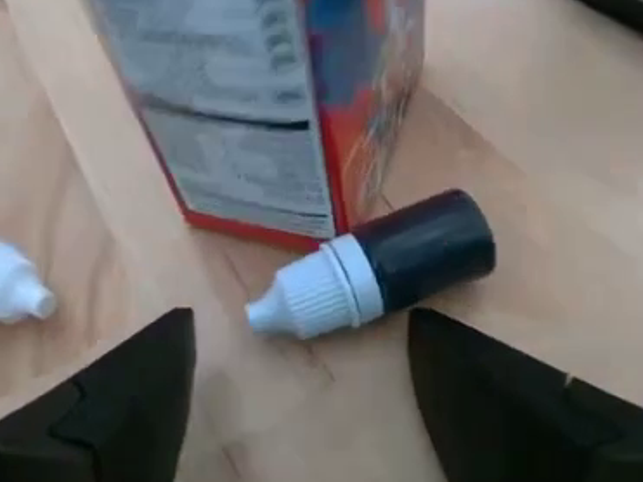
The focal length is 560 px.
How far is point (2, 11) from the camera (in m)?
0.19
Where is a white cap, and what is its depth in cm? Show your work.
Location: (321, 297)
Edges: (254, 328), (372, 269)
Apparent span = sqrt((372 - 254)^2 + (328 - 269)^2) = 132 px
True span ≈ 2.4 cm
Distance = focal length * true span / apparent span = 560 * 2.4 / 132 = 10.2 cm
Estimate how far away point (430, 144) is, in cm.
12.9
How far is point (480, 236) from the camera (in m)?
0.10
